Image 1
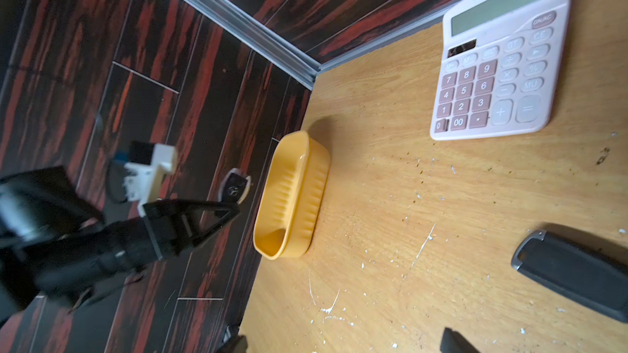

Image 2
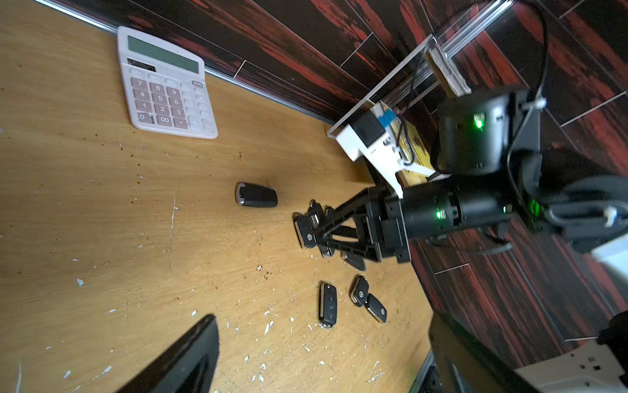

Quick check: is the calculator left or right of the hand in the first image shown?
Right.
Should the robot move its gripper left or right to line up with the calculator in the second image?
Left.
